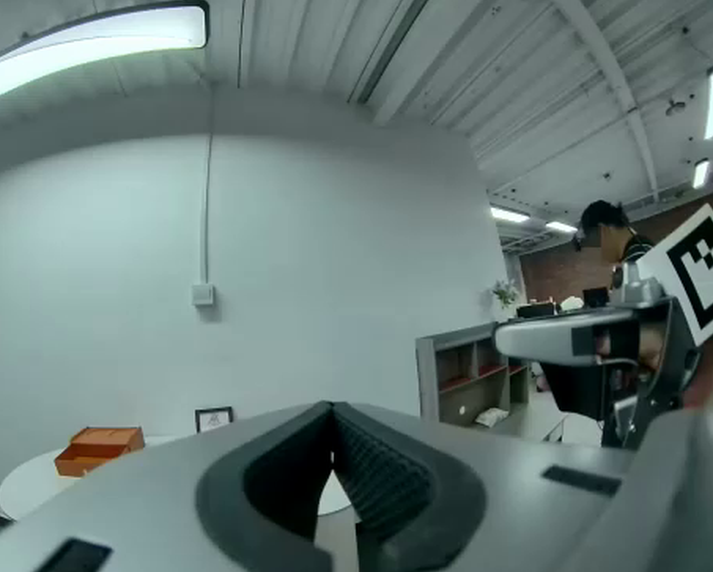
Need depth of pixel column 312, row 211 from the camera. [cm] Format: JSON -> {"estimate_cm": 113}
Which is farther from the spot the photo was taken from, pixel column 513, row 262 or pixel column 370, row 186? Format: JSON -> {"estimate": "pixel column 513, row 262"}
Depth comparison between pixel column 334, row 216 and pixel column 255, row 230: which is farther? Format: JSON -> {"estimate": "pixel column 334, row 216"}
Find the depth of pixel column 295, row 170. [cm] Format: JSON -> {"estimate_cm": 113}
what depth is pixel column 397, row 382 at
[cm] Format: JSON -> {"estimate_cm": 117}
